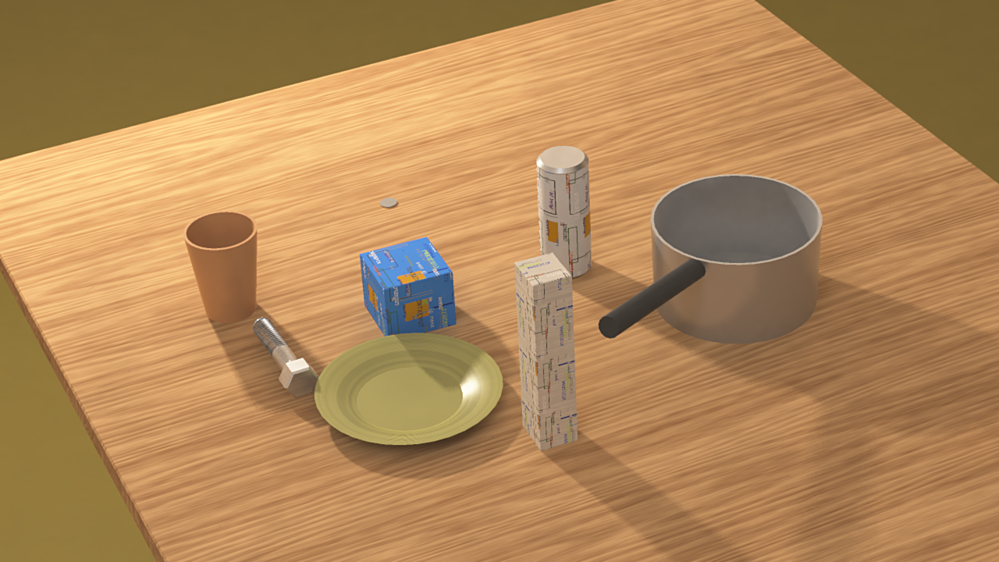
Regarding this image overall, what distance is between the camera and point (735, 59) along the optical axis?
106.57 inches

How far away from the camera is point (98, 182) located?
8.318ft

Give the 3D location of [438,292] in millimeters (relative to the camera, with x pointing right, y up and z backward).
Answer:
(-61, -11, -2236)

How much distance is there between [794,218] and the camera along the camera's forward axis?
2.289 meters

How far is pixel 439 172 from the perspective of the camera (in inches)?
99.15

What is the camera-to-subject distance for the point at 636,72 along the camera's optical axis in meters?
2.691

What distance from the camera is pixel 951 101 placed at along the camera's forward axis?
4.271m

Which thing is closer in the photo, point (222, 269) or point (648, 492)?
point (648, 492)

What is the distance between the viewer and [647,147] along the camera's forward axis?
2.542 metres

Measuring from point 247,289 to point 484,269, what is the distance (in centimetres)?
25.2

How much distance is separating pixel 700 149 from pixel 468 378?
505mm

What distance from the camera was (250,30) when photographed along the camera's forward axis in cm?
465.4

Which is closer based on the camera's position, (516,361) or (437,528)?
(437,528)

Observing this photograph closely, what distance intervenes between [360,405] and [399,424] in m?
0.050

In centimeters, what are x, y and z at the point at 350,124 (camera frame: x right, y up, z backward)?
(-17.4, 18.3, -261.9)

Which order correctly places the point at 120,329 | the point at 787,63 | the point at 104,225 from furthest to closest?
1. the point at 787,63
2. the point at 104,225
3. the point at 120,329

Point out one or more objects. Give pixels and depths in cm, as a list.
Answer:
- bolt [289,365]: 216.6 cm
- box [546,350]: 202.7 cm

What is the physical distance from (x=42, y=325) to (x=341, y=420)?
37.7 cm
